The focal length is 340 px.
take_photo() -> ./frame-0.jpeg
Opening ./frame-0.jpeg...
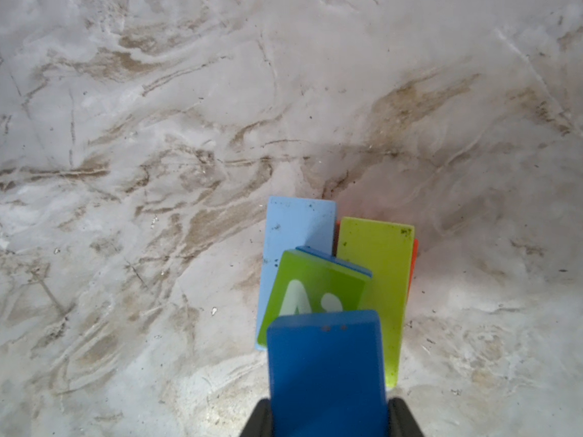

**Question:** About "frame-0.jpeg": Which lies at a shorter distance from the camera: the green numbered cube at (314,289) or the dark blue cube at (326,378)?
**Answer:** dark blue cube

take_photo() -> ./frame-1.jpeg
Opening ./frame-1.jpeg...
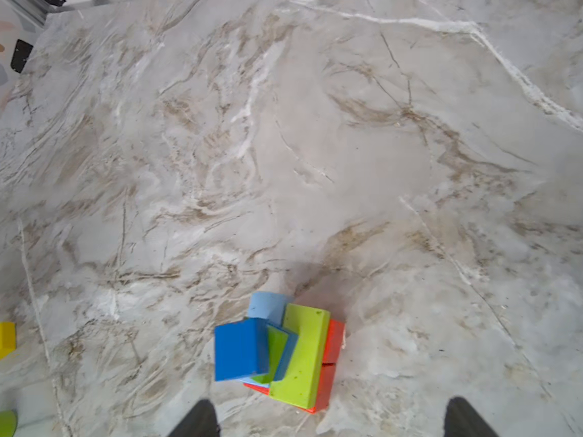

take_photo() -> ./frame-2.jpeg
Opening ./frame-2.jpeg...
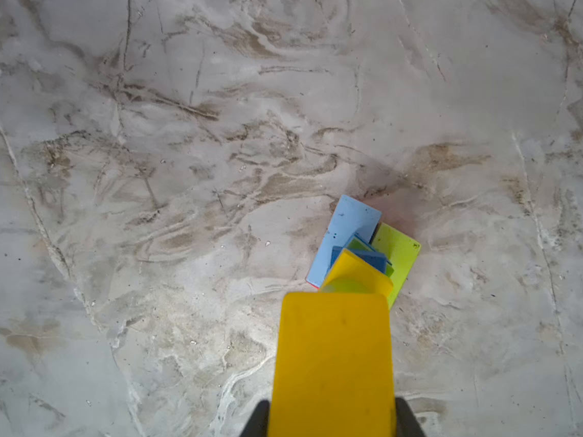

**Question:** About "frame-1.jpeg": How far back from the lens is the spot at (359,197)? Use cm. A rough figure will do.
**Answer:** 30

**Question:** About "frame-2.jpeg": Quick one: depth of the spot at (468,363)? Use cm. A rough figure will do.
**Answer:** 26

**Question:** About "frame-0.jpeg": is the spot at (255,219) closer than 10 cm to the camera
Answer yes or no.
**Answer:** no

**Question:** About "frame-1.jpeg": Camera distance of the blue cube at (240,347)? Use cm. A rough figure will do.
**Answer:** 21

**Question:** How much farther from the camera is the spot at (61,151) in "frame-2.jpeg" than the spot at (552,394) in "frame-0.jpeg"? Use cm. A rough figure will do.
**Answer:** 15

